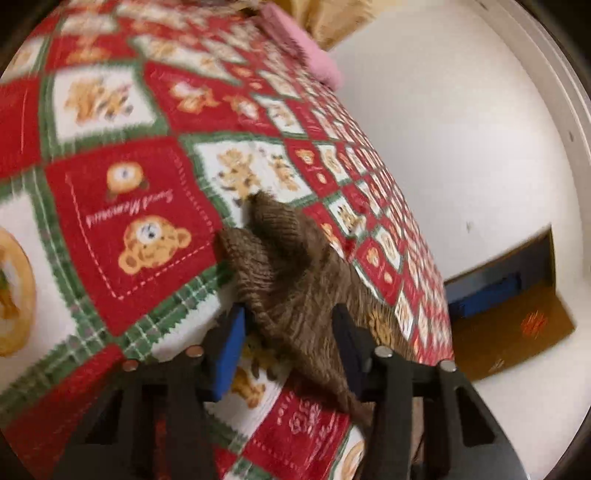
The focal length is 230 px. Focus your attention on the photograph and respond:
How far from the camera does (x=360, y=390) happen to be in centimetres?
6.4

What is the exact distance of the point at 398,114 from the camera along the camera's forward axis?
1.51 metres

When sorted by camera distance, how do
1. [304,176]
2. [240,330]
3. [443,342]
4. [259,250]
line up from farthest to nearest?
[443,342] → [304,176] → [259,250] → [240,330]

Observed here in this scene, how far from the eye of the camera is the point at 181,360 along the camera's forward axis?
64mm

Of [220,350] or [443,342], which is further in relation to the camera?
[443,342]

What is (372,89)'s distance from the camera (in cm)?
147.3

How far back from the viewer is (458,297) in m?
3.25

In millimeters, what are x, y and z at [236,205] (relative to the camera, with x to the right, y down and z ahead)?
(-32, -28, 132)

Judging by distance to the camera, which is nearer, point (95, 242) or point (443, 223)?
point (95, 242)

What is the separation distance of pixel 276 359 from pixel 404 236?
1.596 feet

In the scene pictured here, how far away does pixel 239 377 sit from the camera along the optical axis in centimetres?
9.1

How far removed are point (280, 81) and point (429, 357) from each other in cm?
56.6

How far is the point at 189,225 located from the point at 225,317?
0.05 m

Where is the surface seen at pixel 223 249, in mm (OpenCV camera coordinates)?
(-34, -1, 113)

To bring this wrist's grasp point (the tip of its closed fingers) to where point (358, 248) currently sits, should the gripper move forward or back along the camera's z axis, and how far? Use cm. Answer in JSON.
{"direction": "forward", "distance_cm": 11.6}

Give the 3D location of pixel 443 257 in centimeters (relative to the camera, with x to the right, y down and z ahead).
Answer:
(157.9, 6.3, 191.8)

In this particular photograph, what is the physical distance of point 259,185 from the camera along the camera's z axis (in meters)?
0.16

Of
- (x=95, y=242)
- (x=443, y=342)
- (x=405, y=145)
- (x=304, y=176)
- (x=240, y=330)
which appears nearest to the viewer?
(x=95, y=242)

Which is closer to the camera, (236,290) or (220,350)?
(220,350)

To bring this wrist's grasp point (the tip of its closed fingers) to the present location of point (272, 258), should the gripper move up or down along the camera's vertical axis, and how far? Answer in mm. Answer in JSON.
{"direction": "up", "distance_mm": 31}

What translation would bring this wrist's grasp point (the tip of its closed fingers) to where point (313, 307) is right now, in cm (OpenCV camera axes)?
(1.5, -0.2, 0.0)

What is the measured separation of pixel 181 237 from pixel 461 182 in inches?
87.89

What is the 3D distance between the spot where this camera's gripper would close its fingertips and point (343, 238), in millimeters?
124

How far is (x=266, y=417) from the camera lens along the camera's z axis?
9.0 cm

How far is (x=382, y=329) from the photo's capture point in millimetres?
198

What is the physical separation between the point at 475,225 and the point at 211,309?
238.8 centimetres

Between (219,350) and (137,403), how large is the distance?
0.117 ft
